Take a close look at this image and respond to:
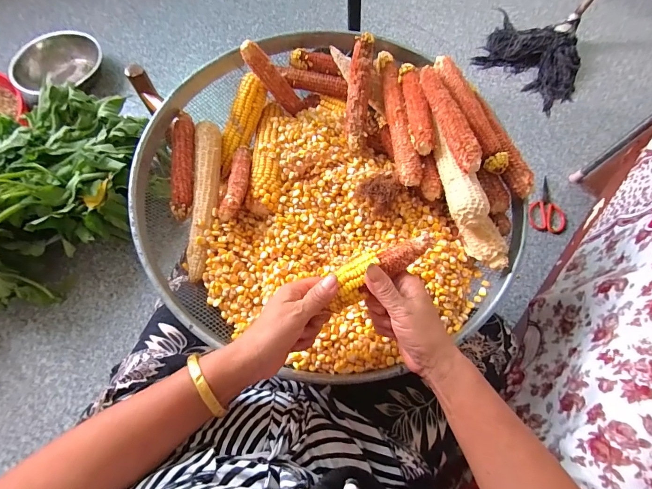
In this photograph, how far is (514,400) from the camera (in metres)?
0.492

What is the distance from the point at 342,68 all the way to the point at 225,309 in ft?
1.281

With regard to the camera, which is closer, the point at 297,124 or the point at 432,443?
the point at 432,443

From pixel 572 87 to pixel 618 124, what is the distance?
6.97 inches

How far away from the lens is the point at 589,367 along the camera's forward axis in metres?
0.381

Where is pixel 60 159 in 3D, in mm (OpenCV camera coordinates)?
(-612, -197, 778)

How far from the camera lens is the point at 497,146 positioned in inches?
16.38

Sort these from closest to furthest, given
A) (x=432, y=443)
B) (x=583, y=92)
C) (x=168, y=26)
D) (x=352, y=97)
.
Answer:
(x=432, y=443), (x=352, y=97), (x=583, y=92), (x=168, y=26)

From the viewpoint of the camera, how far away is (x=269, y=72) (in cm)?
47.5

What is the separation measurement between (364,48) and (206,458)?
0.523 metres

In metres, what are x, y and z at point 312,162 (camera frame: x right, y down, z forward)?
(-0.020, -0.118, 0.483)

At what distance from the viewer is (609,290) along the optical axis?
1.429 feet

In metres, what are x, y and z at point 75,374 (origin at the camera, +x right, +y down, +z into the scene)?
(-0.562, 0.292, 0.754)

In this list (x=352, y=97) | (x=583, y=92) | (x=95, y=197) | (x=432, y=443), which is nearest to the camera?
(x=432, y=443)

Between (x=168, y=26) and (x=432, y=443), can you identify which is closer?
(x=432, y=443)

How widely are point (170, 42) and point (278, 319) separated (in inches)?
47.84

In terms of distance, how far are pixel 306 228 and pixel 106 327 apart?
63.1 centimetres

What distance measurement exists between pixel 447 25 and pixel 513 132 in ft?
1.576

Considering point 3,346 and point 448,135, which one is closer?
point 448,135

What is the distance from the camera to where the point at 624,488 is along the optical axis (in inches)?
11.34

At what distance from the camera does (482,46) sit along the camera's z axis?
1.118 meters

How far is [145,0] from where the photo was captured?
1.210m

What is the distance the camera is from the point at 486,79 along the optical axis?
1.067m
